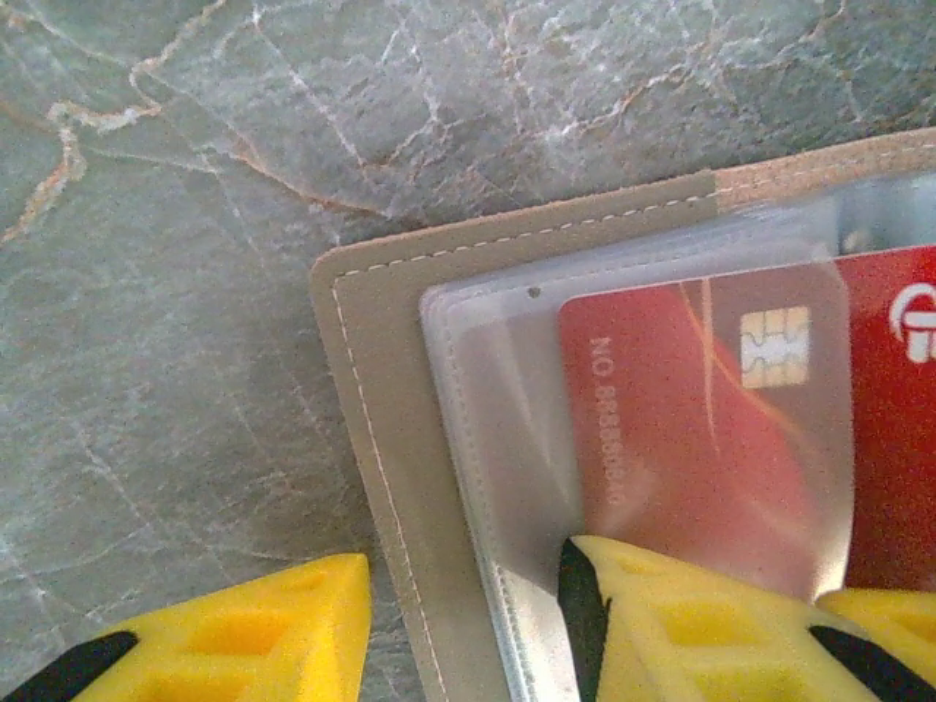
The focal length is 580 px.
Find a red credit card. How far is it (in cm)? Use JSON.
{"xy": [710, 395], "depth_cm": 8.3}
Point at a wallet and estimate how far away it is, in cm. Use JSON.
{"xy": [372, 284], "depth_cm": 8.6}
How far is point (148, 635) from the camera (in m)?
0.066
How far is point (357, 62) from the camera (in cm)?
7.8
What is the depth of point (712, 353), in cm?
8.1
